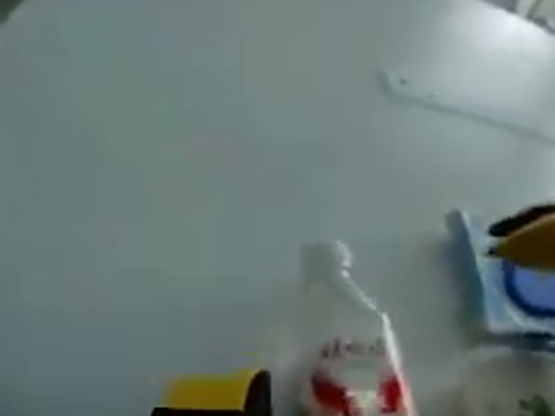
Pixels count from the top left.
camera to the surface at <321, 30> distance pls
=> 21.9 in.
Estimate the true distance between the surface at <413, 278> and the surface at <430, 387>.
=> 3.5 in.
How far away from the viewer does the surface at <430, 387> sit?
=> 10.2 in.
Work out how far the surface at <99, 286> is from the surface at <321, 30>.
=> 17.2 in.
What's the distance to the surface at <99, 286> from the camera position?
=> 10.1 in.
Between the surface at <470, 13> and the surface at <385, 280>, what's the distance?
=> 31.1 in.
